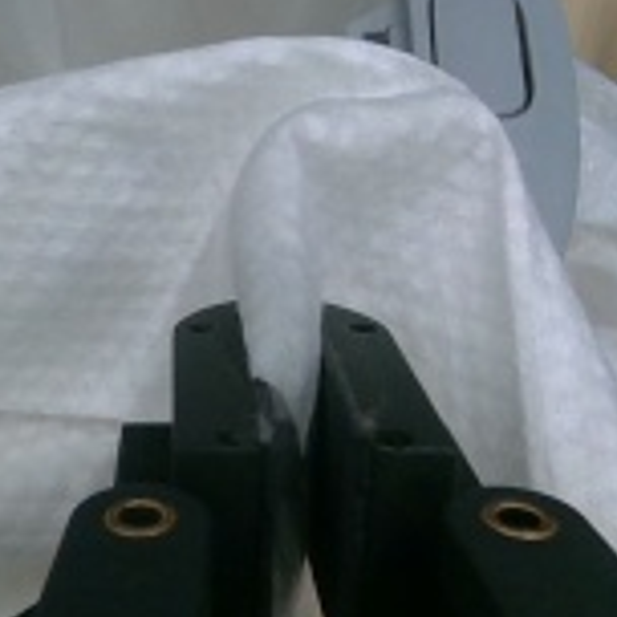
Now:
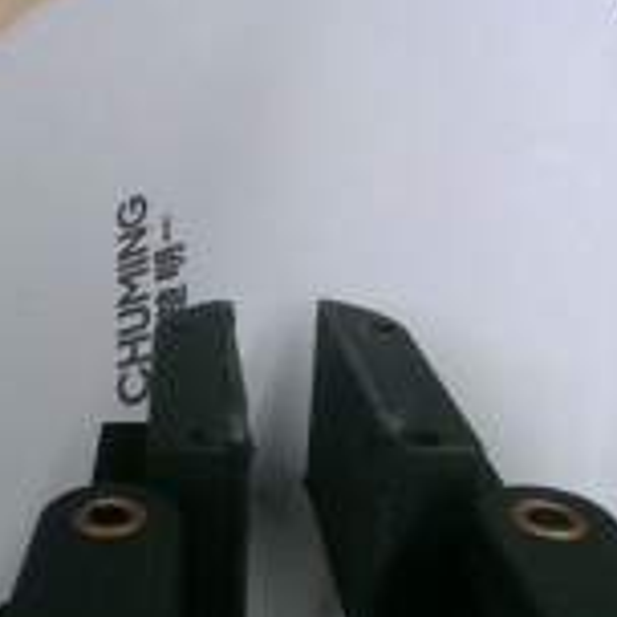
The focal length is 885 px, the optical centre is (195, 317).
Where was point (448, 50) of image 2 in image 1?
out of view
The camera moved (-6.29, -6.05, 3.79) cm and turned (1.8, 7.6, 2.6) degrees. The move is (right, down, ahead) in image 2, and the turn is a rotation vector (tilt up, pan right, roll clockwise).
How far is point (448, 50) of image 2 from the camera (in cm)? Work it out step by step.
Match in image 1: out of view, so can't triangulate
Depth: about 13.5 cm
